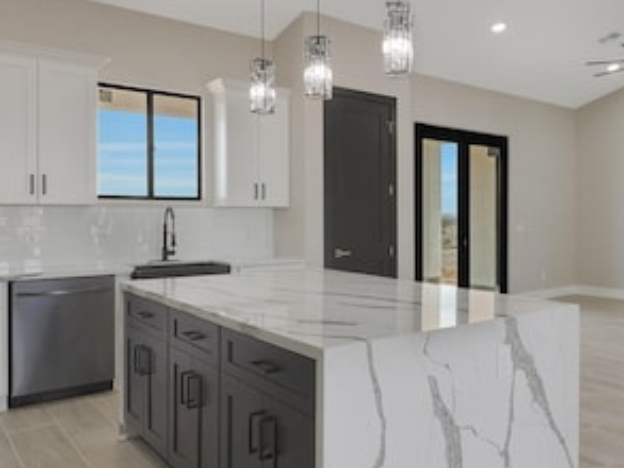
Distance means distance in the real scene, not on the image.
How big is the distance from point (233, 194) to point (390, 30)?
115 inches

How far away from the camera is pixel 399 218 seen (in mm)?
6189

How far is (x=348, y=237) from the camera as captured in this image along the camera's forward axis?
19.2ft

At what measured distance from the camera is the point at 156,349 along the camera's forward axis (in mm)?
3273

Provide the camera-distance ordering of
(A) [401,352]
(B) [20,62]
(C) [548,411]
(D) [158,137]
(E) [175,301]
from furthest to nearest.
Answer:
(D) [158,137] → (B) [20,62] → (E) [175,301] → (C) [548,411] → (A) [401,352]

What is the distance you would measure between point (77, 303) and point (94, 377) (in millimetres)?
551

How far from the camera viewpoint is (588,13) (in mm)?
6007

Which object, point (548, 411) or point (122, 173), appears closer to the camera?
point (548, 411)

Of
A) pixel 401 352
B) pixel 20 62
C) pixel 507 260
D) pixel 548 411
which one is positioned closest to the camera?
pixel 401 352

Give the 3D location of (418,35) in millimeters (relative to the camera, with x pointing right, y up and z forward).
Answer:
(1115, 2045, 6118)

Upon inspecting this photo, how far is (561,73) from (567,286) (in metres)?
3.39

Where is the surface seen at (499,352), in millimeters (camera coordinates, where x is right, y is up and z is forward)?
(719, -450, 2238)

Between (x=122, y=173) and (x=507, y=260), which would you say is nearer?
(x=122, y=173)

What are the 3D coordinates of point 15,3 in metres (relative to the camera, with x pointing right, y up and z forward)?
(-2.08, 1.69, 4.93)

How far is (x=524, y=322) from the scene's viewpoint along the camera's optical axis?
2314 mm

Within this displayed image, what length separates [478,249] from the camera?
8016mm

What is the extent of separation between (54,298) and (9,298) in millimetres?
253

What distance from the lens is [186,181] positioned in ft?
18.7

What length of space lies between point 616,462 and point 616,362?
2.20 meters

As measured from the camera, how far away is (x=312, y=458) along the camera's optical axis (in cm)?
191

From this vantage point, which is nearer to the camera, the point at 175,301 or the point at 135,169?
the point at 175,301

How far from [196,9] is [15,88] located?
1538 millimetres

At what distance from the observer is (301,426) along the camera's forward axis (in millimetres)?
1958
